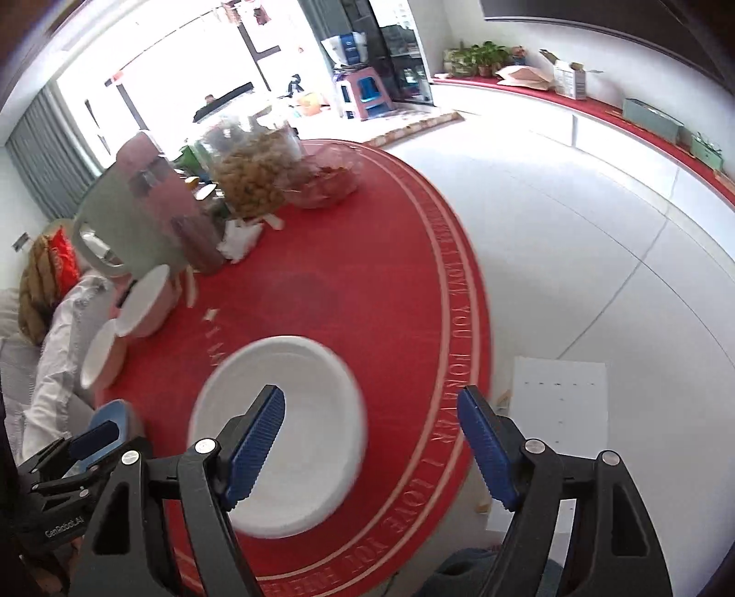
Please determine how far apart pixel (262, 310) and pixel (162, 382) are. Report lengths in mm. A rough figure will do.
160
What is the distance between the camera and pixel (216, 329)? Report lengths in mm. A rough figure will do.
283
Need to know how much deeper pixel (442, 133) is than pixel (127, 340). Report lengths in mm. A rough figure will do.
1051
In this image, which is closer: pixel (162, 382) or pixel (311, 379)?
pixel (311, 379)
